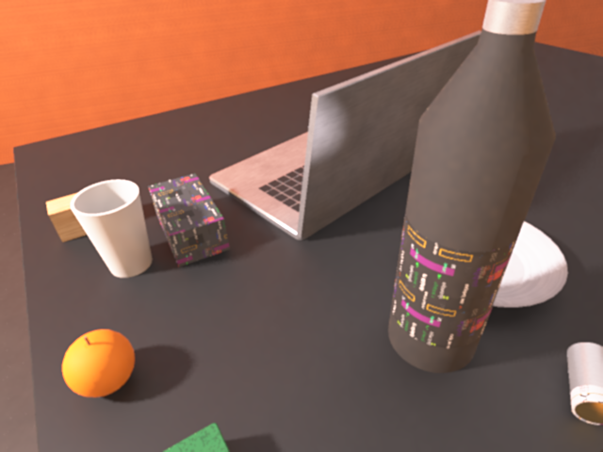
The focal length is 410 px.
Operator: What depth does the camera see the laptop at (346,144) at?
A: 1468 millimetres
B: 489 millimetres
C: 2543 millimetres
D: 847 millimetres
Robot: B
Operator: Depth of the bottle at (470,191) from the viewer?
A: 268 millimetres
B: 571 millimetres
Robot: A
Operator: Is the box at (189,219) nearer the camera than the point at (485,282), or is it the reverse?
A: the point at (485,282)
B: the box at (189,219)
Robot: A
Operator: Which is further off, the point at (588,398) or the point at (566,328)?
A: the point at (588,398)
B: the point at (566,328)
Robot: B
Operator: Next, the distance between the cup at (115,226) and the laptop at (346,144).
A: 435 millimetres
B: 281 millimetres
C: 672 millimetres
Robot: B
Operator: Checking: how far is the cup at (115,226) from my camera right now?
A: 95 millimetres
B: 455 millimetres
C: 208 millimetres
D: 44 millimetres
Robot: B
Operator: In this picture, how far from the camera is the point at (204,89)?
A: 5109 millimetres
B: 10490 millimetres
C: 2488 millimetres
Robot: C
